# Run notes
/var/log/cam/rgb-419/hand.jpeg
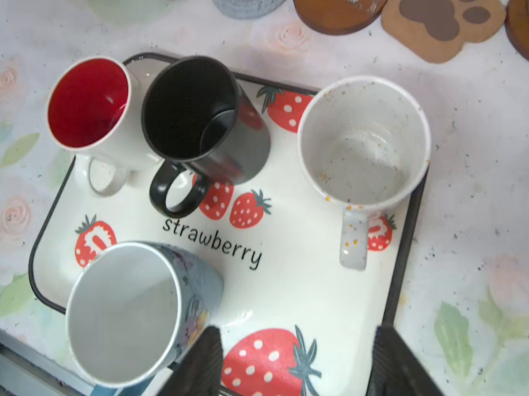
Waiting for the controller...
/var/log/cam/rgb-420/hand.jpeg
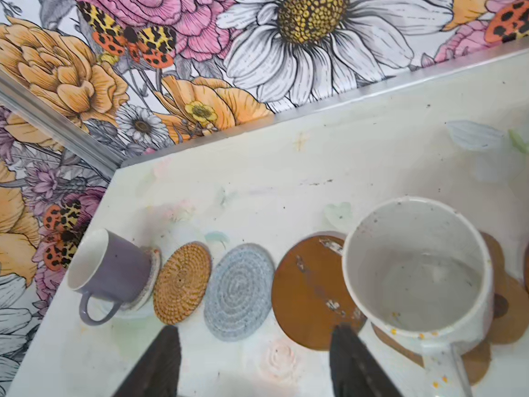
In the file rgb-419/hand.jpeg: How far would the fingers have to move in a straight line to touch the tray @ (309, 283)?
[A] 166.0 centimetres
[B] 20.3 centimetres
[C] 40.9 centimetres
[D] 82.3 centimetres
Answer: B
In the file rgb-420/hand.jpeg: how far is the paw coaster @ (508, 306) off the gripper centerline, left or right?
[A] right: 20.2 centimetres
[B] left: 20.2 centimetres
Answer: A
